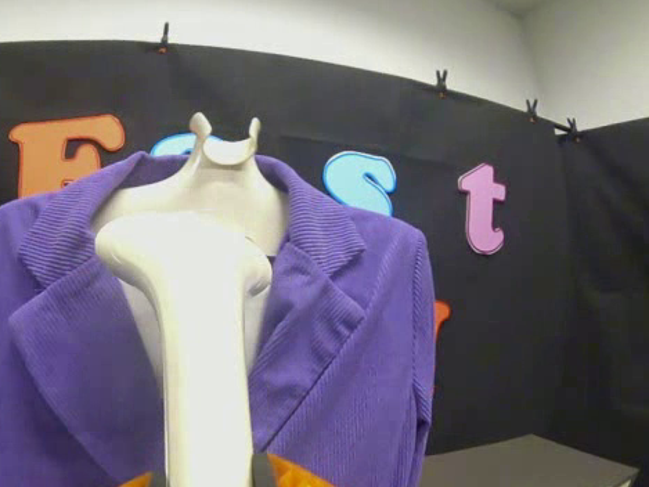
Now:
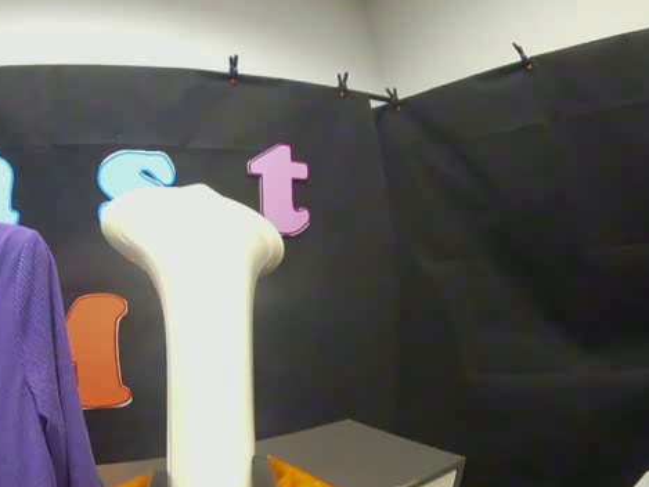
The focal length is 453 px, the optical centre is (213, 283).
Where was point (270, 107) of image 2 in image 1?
[474, 125]
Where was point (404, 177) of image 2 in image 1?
[581, 208]
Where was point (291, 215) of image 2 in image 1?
[488, 234]
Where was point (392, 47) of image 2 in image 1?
[556, 75]
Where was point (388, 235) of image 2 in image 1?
[564, 263]
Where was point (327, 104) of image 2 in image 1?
[521, 129]
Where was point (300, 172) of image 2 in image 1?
[500, 193]
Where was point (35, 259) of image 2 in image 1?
[426, 261]
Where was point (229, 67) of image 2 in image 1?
[436, 80]
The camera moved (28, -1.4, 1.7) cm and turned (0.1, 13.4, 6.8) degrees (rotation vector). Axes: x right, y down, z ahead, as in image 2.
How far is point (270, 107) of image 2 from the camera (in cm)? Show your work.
Same point in image 1: (474, 125)
Lens distortion: too large to triangulate
Depth ~ 131.0 cm
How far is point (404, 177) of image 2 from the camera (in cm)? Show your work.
Same point in image 1: (581, 208)
Lens distortion: too large to triangulate
Depth ~ 142.5 cm
